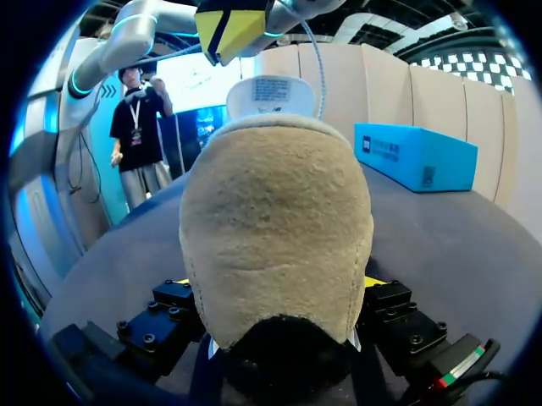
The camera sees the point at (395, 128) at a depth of 33.8 centimetres.
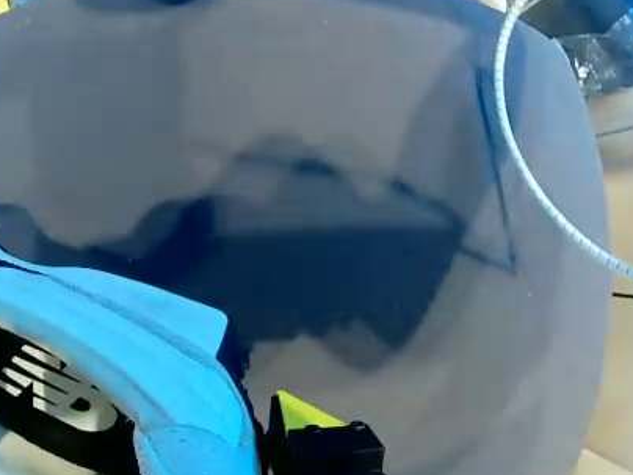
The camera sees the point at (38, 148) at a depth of 17.5 centimetres.
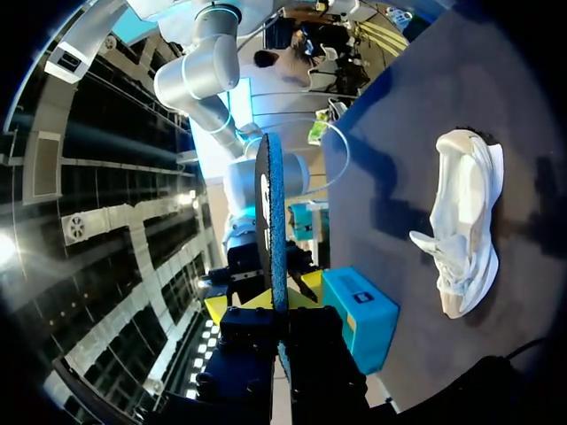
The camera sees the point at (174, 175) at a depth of 500.1 centimetres.
